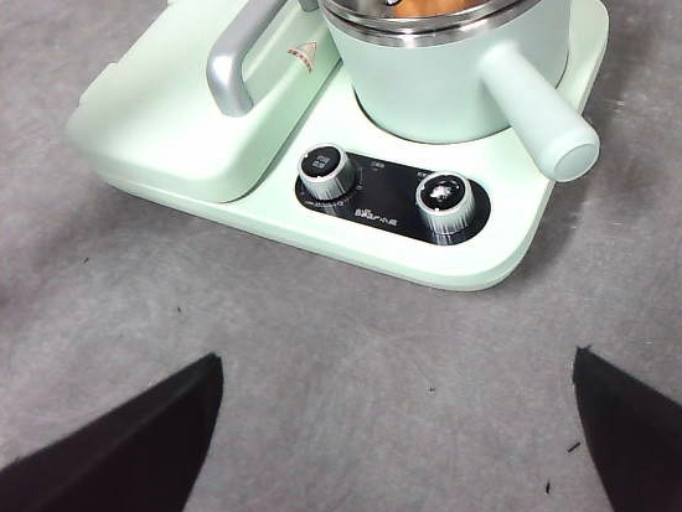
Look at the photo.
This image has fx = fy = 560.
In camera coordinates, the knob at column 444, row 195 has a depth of 0.326 m.
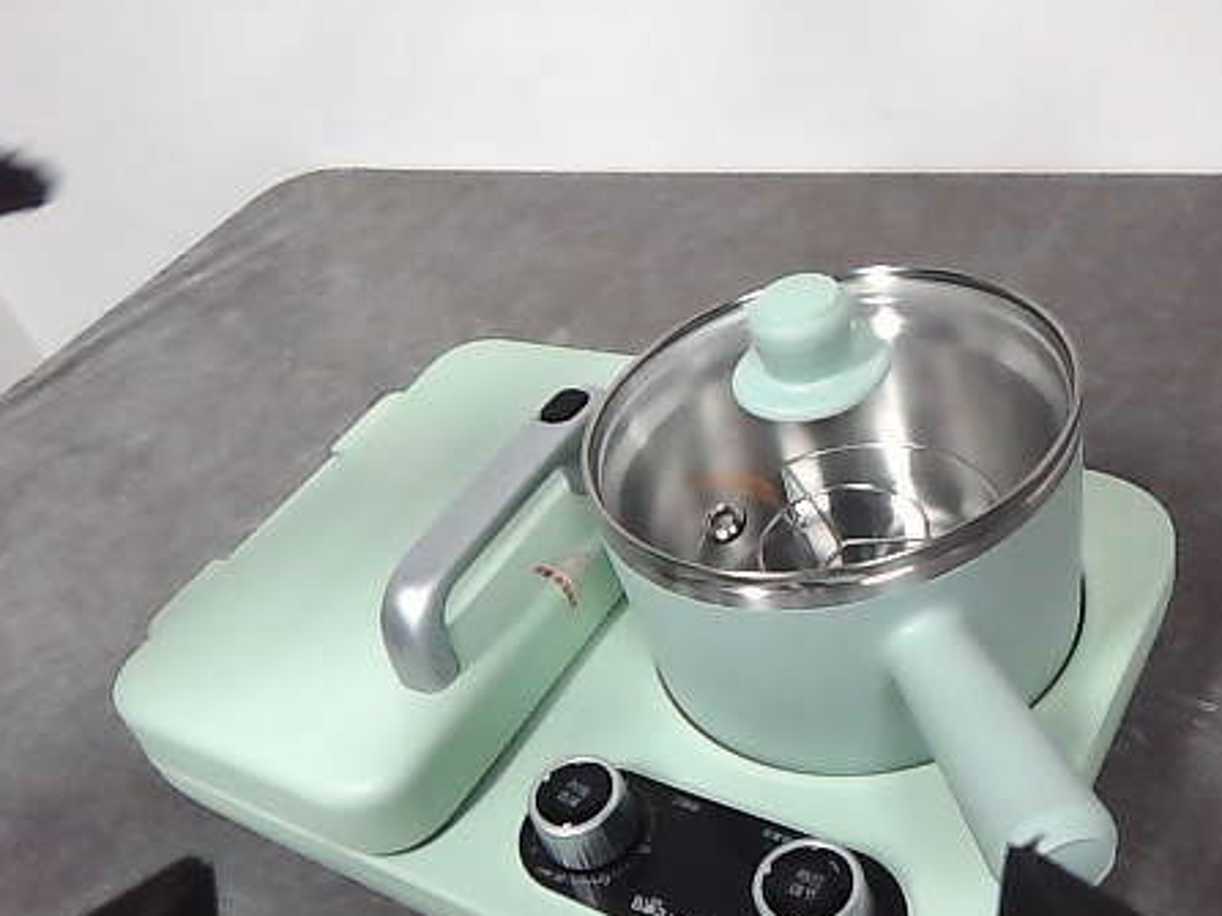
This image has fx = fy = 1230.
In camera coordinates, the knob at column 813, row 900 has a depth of 0.354 m.
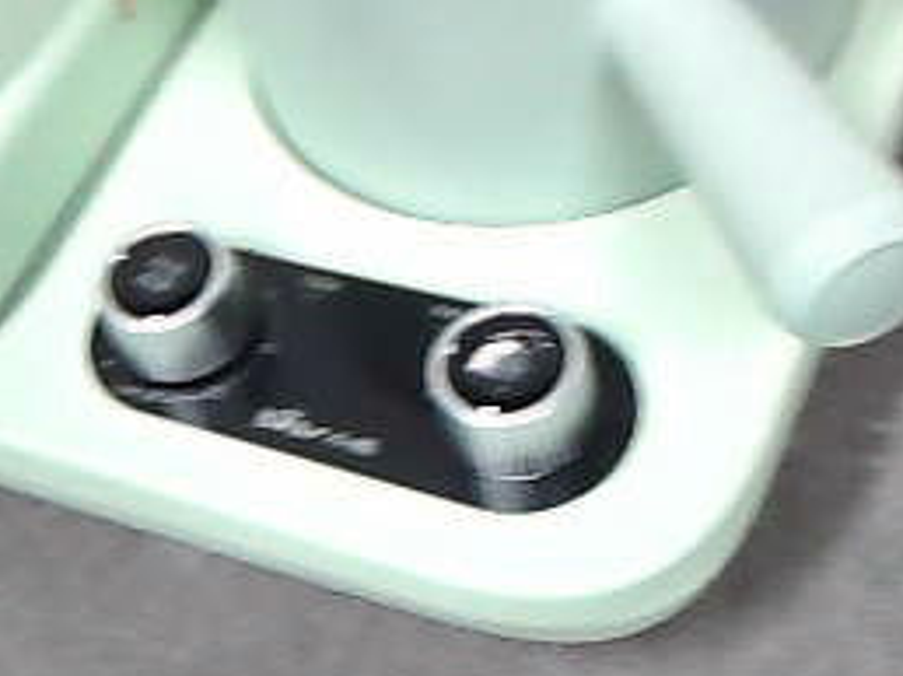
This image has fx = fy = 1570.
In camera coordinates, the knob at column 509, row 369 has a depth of 0.325 m.
